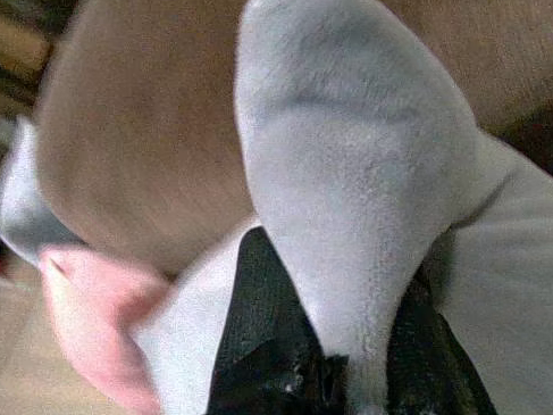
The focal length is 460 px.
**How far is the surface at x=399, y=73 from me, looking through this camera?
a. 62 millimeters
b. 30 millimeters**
a

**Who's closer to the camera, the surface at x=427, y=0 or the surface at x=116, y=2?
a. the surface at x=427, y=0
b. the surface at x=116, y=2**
a

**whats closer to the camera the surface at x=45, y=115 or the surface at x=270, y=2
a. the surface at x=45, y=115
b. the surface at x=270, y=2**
b

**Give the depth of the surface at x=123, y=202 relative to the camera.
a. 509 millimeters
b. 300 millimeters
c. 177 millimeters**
b

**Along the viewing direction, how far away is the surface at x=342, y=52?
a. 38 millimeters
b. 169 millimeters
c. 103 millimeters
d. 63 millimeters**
d

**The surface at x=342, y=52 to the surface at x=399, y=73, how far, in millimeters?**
8 millimeters

